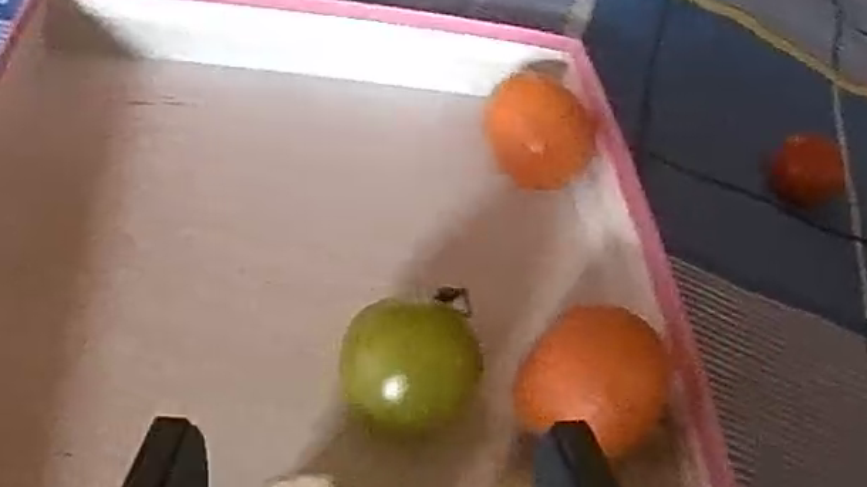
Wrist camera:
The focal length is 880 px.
Prompt: How wide is the green tomato at pixel 410,351 where the fingers would close on it? (Unit: millimeters) Leave out the unit.
Response: 32

Prompt: Which is farther out, the green tomato at pixel 410,351 or the small red tomato at pixel 803,172?
Response: small red tomato

